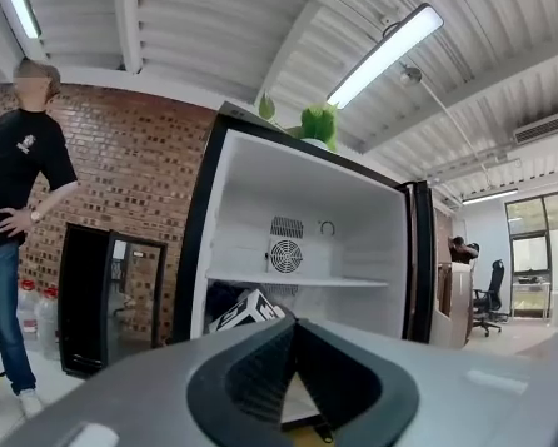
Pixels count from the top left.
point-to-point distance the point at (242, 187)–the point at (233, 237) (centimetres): 11.3
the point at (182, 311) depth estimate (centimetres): 19.6
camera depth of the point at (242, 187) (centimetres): 41.3
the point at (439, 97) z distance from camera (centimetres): 160.4
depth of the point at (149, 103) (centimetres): 165.7
